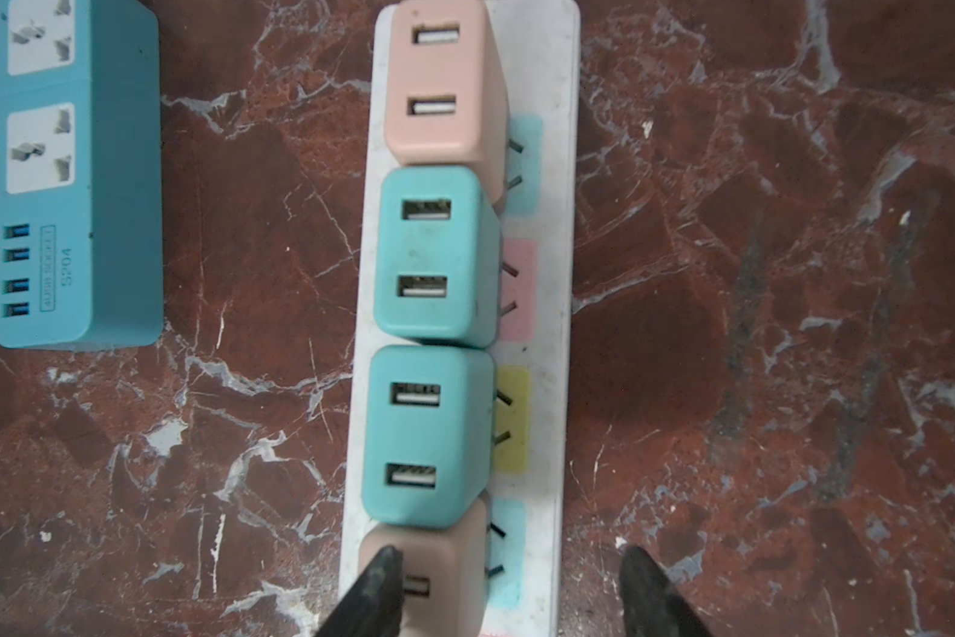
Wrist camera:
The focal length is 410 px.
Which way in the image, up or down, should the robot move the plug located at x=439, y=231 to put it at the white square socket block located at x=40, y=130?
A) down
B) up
B) up
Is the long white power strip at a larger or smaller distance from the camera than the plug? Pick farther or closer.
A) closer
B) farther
B) farther
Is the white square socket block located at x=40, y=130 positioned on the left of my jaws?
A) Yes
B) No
A) Yes
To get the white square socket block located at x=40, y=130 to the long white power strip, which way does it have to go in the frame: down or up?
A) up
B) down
A) up
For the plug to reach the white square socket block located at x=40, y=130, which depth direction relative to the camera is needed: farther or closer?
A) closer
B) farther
B) farther
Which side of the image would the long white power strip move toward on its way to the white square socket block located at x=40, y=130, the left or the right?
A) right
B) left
B) left
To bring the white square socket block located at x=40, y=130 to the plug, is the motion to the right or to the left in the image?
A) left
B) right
B) right
